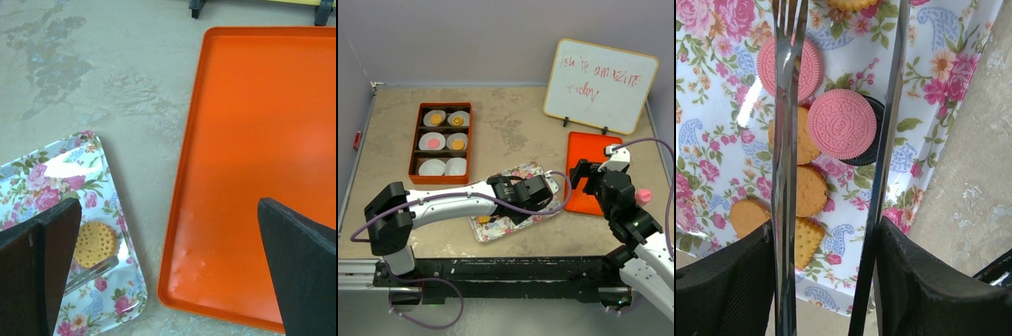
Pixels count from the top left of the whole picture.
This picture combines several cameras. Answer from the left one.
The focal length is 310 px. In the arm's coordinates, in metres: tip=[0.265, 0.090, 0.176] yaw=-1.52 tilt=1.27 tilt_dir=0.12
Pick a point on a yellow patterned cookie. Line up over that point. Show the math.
Yellow patterned cookie: at (94, 245)
Spot straight below the gripper: (206, 246)
Offset right in the image ≈ -0.112 m
Offset up in the image ≈ 0.002 m
Image right, in the arm's axes = (cos(yaw), sin(yaw)) = (cos(-1.52), sin(-1.52)) = (0.051, -0.999)
Image up, in the arm's axes = (-sin(yaw), cos(yaw)) = (0.999, 0.051)
Move = offset right × image right + offset up × image up = -0.112 × (0.051, -0.999) + 0.002 × (0.999, 0.051) = (-0.004, 0.112) m
New position = tip + move = (0.265, 0.090) + (-0.004, 0.112) = (0.261, 0.202) m
Distance to move = √((-0.004)² + 0.112²) = 0.112 m
Lined up already (within 0.02 m)? 0.112 ≥ 0.02, so no
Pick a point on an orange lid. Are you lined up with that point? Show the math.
Orange lid: at (289, 140)
Spot straight below the gripper: (206, 246)
Offset right in the image ≈ 0.092 m
Offset up in the image ≈ 0.106 m
Image right, in the arm's axes = (cos(yaw), sin(yaw)) = (cos(-1.52), sin(-1.52)) = (0.051, -0.999)
Image up, in the arm's axes = (-sin(yaw), cos(yaw)) = (0.999, 0.051)
Move = offset right × image right + offset up × image up = 0.092 × (0.051, -0.999) + 0.106 × (0.999, 0.051) = (0.111, -0.087) m
New position = tip + move = (0.265, 0.090) + (0.111, -0.087) = (0.376, 0.003) m
Distance to move = √(0.111² + (-0.087)²) = 0.141 m
Lined up (within 0.02 m)? 0.141 ≥ 0.02, so no
